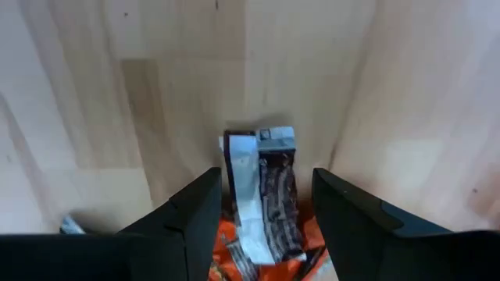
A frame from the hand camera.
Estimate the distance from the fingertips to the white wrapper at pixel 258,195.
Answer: 0.4 inches.
